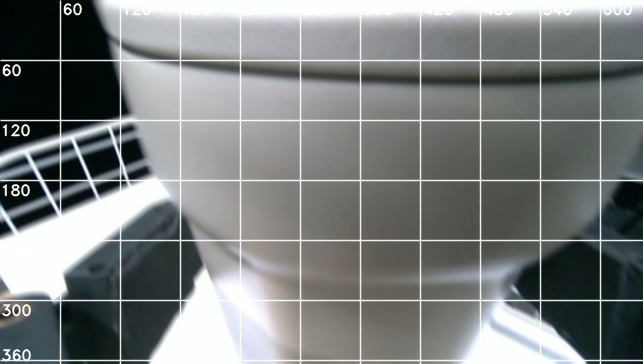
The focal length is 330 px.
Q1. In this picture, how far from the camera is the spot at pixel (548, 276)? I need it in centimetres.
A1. approximately 7.5 centimeters

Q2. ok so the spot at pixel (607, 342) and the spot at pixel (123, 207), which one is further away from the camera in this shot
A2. the spot at pixel (123, 207)

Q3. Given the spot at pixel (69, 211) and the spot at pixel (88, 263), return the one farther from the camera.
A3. the spot at pixel (69, 211)

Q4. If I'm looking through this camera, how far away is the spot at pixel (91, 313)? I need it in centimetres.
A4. approximately 5.9 centimeters

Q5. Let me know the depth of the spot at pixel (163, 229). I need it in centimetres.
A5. approximately 7.4 centimeters

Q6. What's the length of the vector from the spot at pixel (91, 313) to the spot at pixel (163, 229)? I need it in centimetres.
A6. approximately 2.1 centimeters

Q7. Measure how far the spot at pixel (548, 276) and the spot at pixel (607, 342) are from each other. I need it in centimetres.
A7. approximately 1.5 centimeters

